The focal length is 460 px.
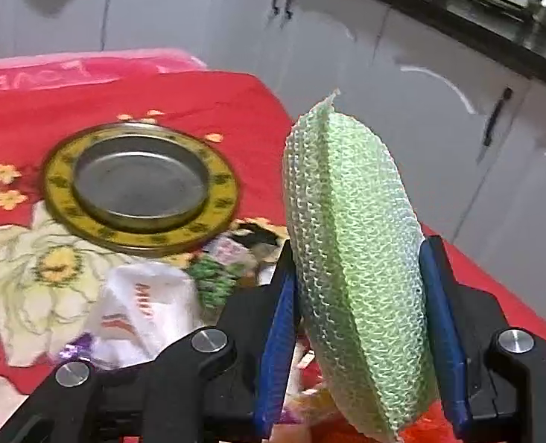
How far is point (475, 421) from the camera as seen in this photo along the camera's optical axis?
6.5cm

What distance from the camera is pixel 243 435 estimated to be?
73mm

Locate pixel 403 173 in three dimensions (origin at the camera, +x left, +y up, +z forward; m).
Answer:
(-0.308, 0.111, 1.052)

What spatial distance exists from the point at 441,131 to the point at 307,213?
3.006ft

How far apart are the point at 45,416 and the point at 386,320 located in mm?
73

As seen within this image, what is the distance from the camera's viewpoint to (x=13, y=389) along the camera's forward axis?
0.805 feet

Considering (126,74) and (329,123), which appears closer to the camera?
(329,123)

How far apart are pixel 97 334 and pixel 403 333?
8.84 inches

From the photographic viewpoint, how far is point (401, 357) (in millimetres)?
97

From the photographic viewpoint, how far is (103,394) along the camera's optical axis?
0.079m

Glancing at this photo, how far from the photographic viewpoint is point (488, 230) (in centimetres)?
89.6

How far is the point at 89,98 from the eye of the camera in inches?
20.88

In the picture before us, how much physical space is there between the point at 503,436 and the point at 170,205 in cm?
38.0

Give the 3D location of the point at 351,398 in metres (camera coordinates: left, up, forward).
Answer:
(-0.017, -0.042, 0.102)

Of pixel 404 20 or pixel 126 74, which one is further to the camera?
pixel 404 20

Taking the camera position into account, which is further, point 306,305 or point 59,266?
point 59,266

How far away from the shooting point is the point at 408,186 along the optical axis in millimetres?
1048
